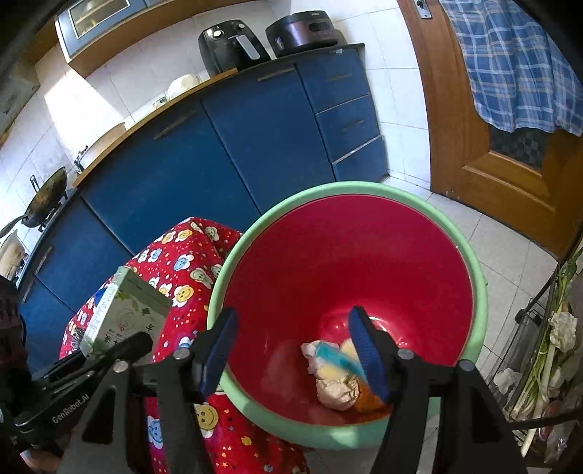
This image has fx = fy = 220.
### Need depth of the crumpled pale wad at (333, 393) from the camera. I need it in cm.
Around 26.2 centimeters

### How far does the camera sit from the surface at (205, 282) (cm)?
Around 29.1 centimeters

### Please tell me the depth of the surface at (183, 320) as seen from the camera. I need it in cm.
Around 23.2 centimeters

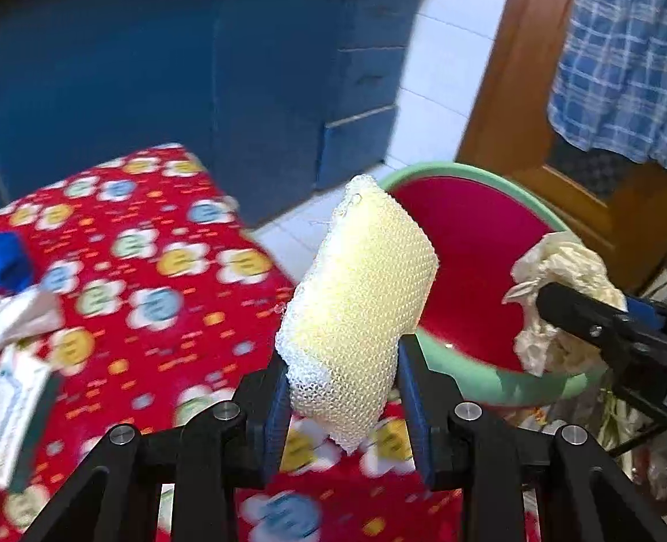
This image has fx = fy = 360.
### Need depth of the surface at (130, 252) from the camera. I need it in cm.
Around 25.6 centimeters

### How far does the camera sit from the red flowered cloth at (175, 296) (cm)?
Around 23.5 centimeters

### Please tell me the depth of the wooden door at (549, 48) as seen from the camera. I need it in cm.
Around 73.0 centimeters

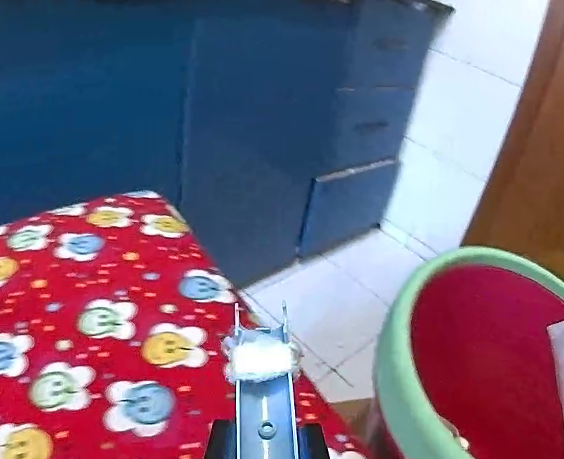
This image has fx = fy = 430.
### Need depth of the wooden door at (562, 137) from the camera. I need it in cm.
Around 91.0 centimeters

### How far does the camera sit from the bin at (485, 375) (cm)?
Around 37.6 centimeters

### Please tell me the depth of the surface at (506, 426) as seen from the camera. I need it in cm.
Around 36.9 centimeters

